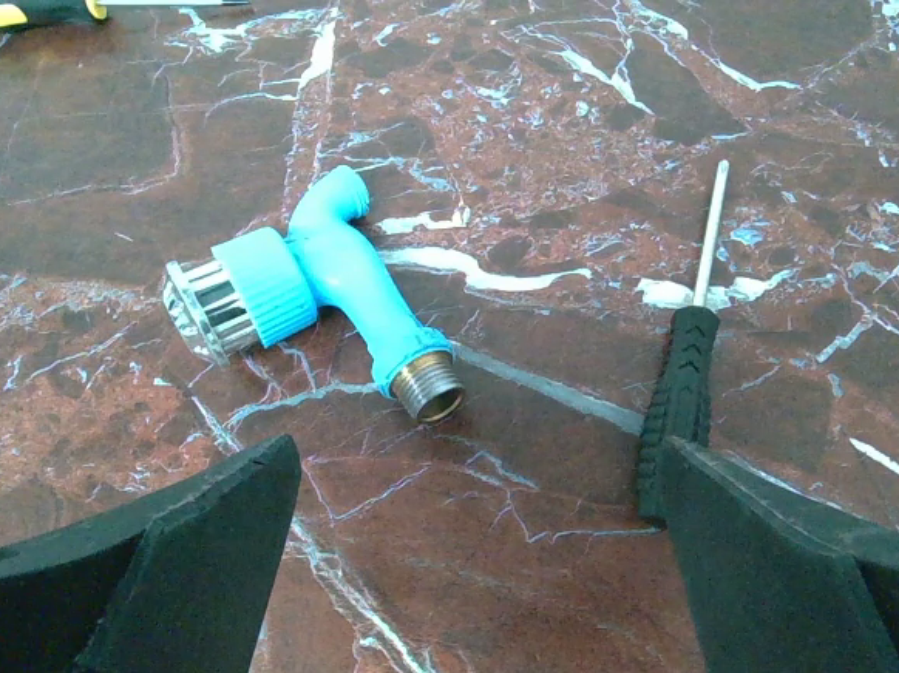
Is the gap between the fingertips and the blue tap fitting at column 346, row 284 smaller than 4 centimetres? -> No
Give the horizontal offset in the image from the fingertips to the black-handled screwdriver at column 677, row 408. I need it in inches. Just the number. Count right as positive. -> +2.6
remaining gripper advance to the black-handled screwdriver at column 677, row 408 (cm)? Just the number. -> 3.3
